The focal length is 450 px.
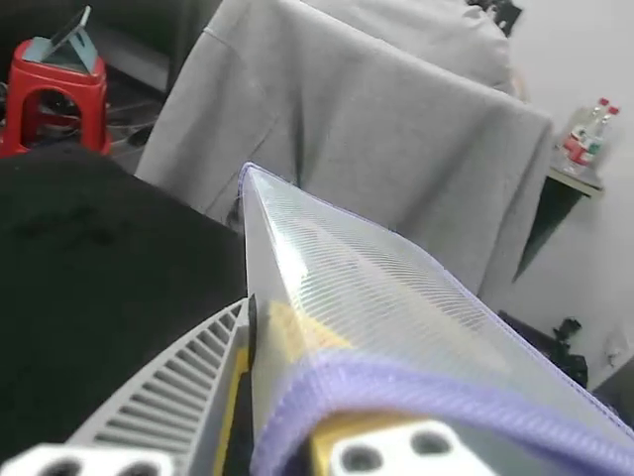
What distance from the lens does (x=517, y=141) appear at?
0.617 meters

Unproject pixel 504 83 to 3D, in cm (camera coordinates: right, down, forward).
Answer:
(32.1, -23.6, 72.7)

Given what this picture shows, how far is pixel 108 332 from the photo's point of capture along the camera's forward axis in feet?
1.184

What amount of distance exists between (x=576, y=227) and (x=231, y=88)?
1316 mm

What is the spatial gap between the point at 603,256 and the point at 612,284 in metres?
0.092

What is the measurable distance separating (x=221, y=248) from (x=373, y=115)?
302mm

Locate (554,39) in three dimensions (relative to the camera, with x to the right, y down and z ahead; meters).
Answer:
(1.029, -0.791, 1.862)

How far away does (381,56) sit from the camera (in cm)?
62.2

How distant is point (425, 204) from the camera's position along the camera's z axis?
2.195 ft

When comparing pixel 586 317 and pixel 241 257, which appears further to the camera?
pixel 586 317

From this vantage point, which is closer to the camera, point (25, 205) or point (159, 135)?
point (25, 205)

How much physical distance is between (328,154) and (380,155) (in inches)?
3.13

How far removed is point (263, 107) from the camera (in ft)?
2.283

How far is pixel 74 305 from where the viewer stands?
37.0cm

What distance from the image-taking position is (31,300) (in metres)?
0.360

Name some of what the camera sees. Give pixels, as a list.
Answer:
- pouch (377, 297)

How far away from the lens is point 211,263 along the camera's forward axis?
0.467 metres

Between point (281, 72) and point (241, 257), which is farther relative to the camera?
point (281, 72)
